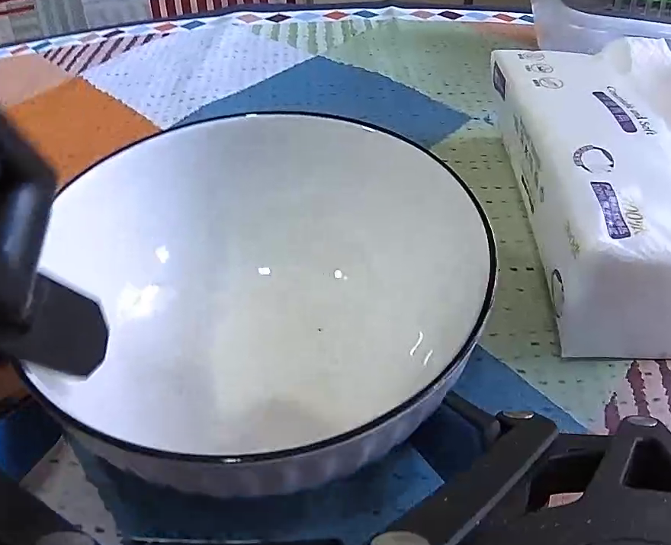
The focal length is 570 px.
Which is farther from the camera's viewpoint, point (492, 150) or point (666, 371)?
point (492, 150)

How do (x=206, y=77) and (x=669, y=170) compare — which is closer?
(x=669, y=170)

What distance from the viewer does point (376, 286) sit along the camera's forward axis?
15.1 cm

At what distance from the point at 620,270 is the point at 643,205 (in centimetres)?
2.3

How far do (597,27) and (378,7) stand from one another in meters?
0.211

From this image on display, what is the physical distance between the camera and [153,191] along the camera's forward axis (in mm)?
157

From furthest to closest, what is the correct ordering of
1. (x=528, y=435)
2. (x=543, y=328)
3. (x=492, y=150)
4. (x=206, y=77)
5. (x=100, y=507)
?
1. (x=206, y=77)
2. (x=492, y=150)
3. (x=543, y=328)
4. (x=100, y=507)
5. (x=528, y=435)

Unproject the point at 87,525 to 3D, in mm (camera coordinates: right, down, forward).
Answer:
(-67, 73, 138)

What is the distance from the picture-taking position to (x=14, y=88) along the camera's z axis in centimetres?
35.2

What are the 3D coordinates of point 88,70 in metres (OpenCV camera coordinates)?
(-0.175, -0.147, 0.364)

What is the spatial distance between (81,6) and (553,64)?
114.8cm

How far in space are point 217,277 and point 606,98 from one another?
160 millimetres

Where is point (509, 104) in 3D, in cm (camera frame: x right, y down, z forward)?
(7.6, -7.0, 22.6)

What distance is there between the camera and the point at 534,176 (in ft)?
0.657

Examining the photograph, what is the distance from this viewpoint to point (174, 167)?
0.528 feet

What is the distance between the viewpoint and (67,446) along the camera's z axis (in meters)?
0.156

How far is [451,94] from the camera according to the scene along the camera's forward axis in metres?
0.314

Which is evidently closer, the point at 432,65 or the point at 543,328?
the point at 543,328

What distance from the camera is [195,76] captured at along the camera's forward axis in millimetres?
339

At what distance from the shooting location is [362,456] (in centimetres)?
9.8

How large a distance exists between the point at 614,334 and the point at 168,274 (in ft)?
0.459

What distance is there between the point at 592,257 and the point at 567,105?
0.242ft

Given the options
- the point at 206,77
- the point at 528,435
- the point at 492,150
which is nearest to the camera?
the point at 528,435
